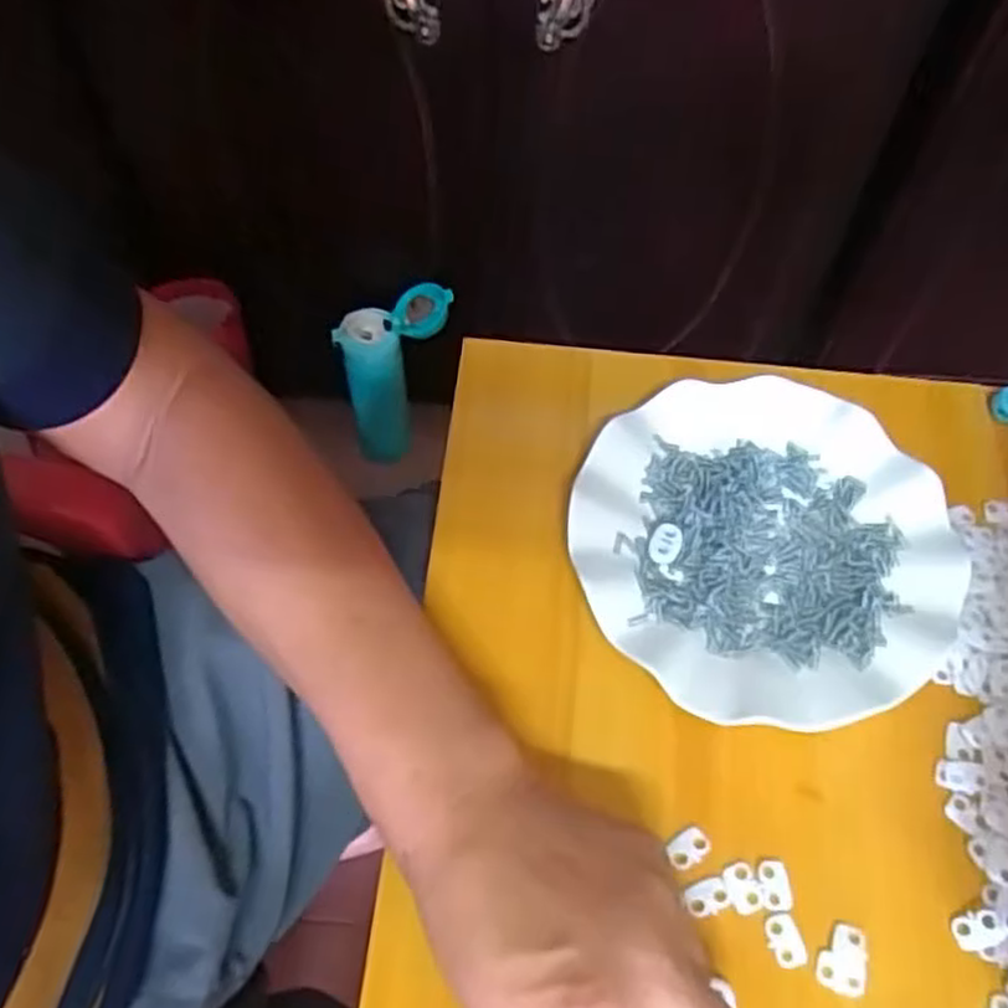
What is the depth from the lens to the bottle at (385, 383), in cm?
96.5
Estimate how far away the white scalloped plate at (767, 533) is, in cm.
43.4
